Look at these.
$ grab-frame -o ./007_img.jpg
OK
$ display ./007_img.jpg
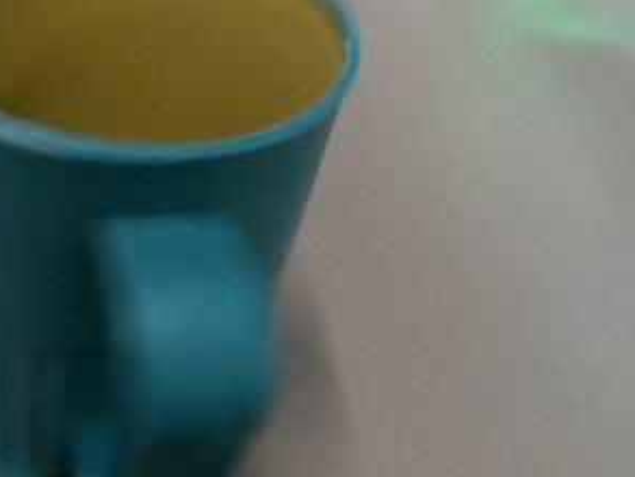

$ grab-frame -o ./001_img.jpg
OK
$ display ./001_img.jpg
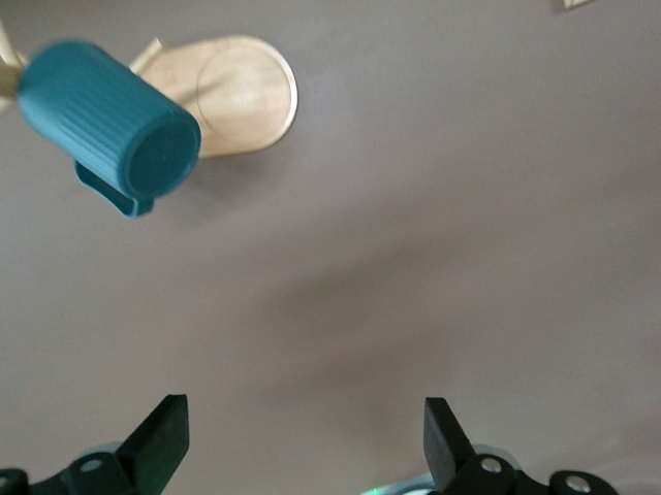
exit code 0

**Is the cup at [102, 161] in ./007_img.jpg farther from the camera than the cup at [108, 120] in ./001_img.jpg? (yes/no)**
no

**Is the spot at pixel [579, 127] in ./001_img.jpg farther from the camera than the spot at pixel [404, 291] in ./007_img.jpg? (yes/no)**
yes

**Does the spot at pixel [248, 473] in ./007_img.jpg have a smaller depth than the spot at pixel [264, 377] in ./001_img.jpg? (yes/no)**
yes

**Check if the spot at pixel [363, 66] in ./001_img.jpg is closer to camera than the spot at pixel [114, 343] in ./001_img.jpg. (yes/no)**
yes

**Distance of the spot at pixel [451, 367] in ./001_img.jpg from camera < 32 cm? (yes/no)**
no

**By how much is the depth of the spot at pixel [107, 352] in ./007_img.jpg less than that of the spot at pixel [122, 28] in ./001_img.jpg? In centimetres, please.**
37.0

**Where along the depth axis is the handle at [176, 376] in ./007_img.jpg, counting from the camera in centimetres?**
10.2

